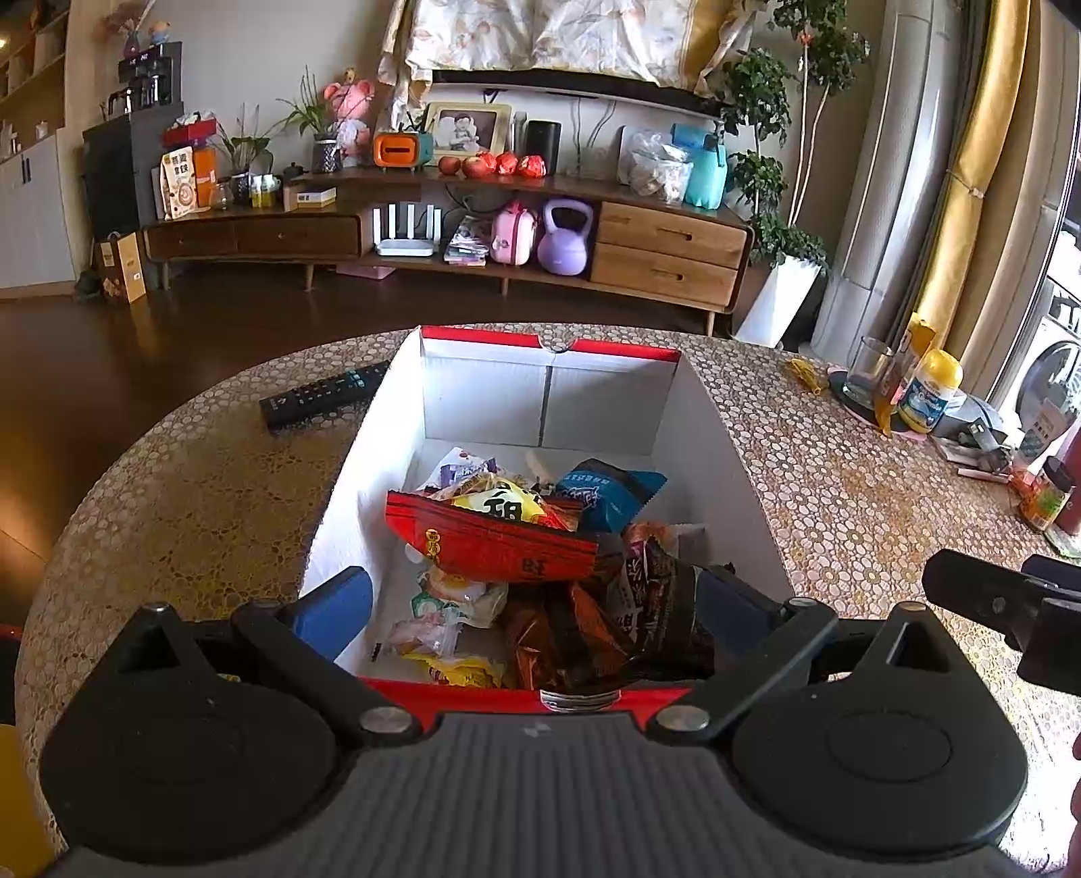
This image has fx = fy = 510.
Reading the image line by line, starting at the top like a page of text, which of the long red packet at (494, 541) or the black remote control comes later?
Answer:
the long red packet
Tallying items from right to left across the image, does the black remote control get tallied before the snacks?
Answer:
no
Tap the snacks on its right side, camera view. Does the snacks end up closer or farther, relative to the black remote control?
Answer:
closer
